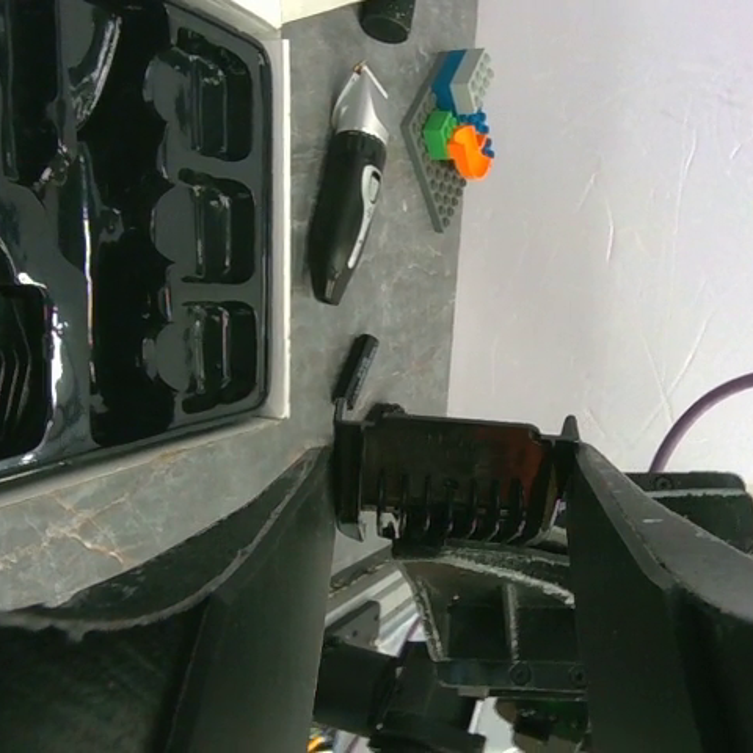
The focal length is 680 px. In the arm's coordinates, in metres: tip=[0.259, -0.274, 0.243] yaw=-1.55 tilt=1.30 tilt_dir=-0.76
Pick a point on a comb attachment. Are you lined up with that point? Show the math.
Comb attachment: pixel (451, 479)
Spot straight below the gripper: (452, 463)
Gap right in the picture ≈ -0.010 m
Gap up in the picture ≈ -0.001 m
Picture right, in the arm's axes = (cos(yaw), sin(yaw)) = (cos(-1.55), sin(-1.55)) = (0.021, -1.000)
Picture up, in the arm's axes = (-sin(yaw), cos(yaw)) = (1.000, 0.021)
Move = gap right * picture right + gap up * picture up = -0.010 * (0.021, -1.000) + (-0.001) * (1.000, 0.021) = (-0.001, 0.010) m
New position = tip + move = (0.259, -0.274) + (-0.001, 0.010) = (0.258, -0.264) m
Distance to move = sqrt((-0.001)^2 + 0.010^2) = 0.010 m
Lined up (within 0.02 m)? 0.010 < 0.02, so yes
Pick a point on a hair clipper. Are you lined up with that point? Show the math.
Hair clipper: pixel (347, 195)
Spot straight below the gripper: (452, 463)
Gap right in the picture ≈ 0.298 m (measured parallel to the ground, though from here the point appears left of the landing spot)
Gap up in the picture ≈ 0.108 m
Picture right, in the arm's axes = (cos(yaw), sin(yaw)) = (cos(-1.55), sin(-1.55)) = (0.021, -1.000)
Picture up, in the arm's axes = (-sin(yaw), cos(yaw)) = (1.000, 0.021)
Move = gap right * picture right + gap up * picture up = 0.298 * (0.021, -1.000) + 0.108 * (1.000, 0.021) = (0.114, -0.296) m
New position = tip + move = (0.259, -0.274) + (0.114, -0.296) = (0.373, -0.570) m
Distance to move = sqrt(0.114^2 + (-0.296)^2) = 0.317 m
Lined up (within 0.02 m)? 0.317 >= 0.02, so no
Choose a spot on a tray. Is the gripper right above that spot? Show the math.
Tray: pixel (105, 236)
Spot straight below the gripper: (452, 463)
Gap right in the picture ≈ 0.095 m (measured parallel to the ground, though from here the point appears left of the landing spot)
Gap up in the picture ≈ 0.063 m
Picture right, in the arm's axes = (cos(yaw), sin(yaw)) = (cos(-1.55), sin(-1.55)) = (0.021, -1.000)
Picture up, in the arm's axes = (-sin(yaw), cos(yaw)) = (1.000, 0.021)
Move = gap right * picture right + gap up * picture up = 0.095 * (0.021, -1.000) + 0.063 * (1.000, 0.021) = (0.065, -0.094) m
New position = tip + move = (0.259, -0.274) + (0.065, -0.094) = (0.324, -0.368) m
Distance to move = sqrt(0.065^2 + (-0.094)^2) = 0.114 m
Lined up (within 0.02 m)? 0.114 >= 0.02, so no
